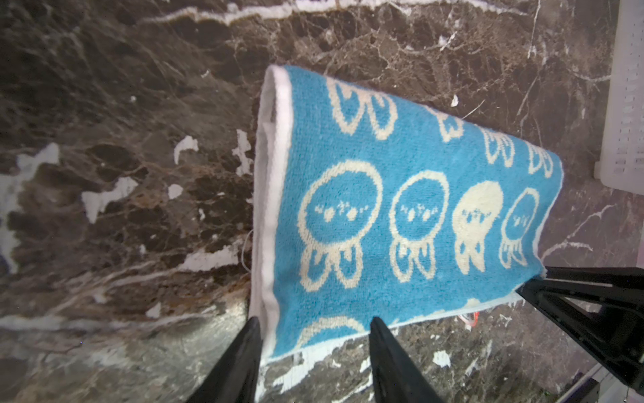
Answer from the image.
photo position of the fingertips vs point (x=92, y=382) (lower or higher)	higher
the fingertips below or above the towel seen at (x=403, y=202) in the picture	below
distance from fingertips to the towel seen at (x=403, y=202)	3.2 inches
